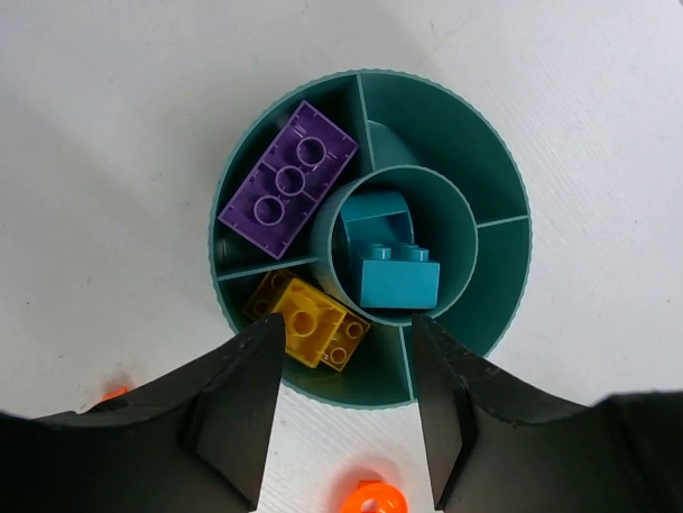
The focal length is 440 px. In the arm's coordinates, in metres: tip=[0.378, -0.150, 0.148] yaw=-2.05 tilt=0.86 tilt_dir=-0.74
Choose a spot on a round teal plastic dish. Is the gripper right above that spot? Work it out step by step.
Round teal plastic dish: pixel (499, 181)
Spot straight below the gripper: (309, 300)
Offset right in the image ≈ 0.090 m
Offset up in the image ≈ 0.058 m
Image right, in the arm's axes = (cos(yaw), sin(yaw)) = (cos(-2.05), sin(-2.05)) = (-0.461, -0.887)
Image up, in the arm's axes = (-sin(yaw), cos(yaw)) = (0.887, -0.461)
Move = offset right × image right + offset up × image up = 0.090 × (-0.461, -0.887) + 0.058 × (0.887, -0.461) = (0.010, -0.107) m
Target = tip + move = (0.378, -0.150) + (0.010, -0.107) = (0.388, -0.257) m
Distance to move = √(0.010² + (-0.107)²) = 0.107 m
Lined up (within 0.02 m)? 0.107 ≥ 0.02, so no
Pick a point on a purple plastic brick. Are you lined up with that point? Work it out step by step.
Purple plastic brick: pixel (288, 181)
Spot straight below the gripper: (309, 300)
Offset right in the image ≈ -0.011 m
Offset up in the image ≈ 0.055 m
Image right, in the arm's axes = (cos(yaw), sin(yaw)) = (cos(-2.05), sin(-2.05)) = (-0.461, -0.887)
Image up, in the arm's axes = (-sin(yaw), cos(yaw)) = (0.887, -0.461)
Move = offset right × image right + offset up × image up = -0.011 × (-0.461, -0.887) + 0.055 × (0.887, -0.461) = (0.054, -0.016) m
Target = tip + move = (0.378, -0.150) + (0.054, -0.016) = (0.432, -0.166) m
Distance to move = √(0.054² + (-0.016)²) = 0.056 m
Lined up (within 0.02 m)? 0.056 ≥ 0.02, so no
